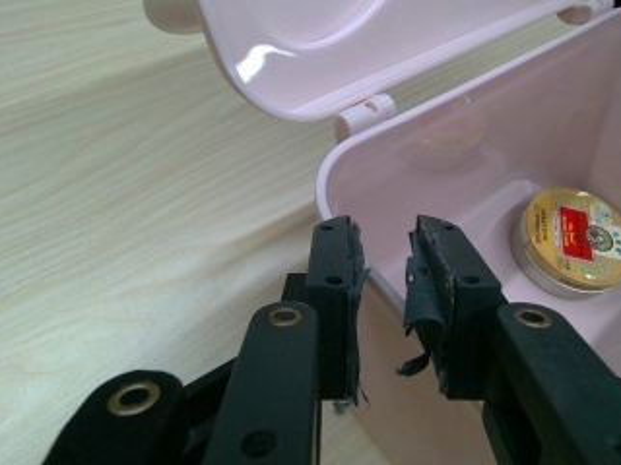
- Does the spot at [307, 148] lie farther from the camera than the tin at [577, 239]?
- yes
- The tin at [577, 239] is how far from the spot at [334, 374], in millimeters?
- 225 mm
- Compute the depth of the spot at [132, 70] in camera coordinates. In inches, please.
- 12.9 in
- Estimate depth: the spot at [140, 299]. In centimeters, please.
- 23.2 cm
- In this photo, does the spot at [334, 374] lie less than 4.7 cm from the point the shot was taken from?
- no
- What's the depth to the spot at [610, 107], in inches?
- 9.0 in
